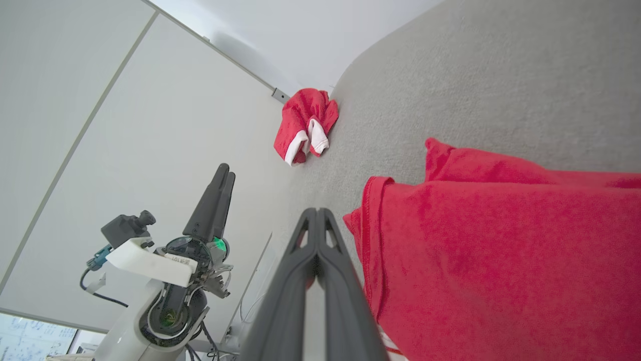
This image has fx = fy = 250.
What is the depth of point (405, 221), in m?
0.183
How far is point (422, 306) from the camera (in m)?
0.175
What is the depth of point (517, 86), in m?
0.177
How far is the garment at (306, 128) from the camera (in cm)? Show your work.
Actual size ≈ 14.1 cm
Edge pixels: (298, 163), (316, 89)
Size in the image = √((316 − 298)² + (163 − 89)²) = 76 px
Distance from the camera = focal length × actual size ÷ size in the image = 250 × 14.1 ÷ 76 = 46.4 cm
